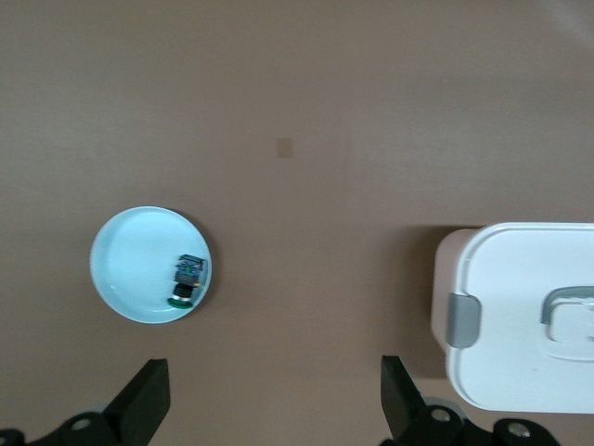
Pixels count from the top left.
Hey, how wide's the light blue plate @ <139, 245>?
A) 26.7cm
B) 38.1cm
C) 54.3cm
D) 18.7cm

D

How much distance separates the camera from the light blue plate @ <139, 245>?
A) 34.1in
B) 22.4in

B

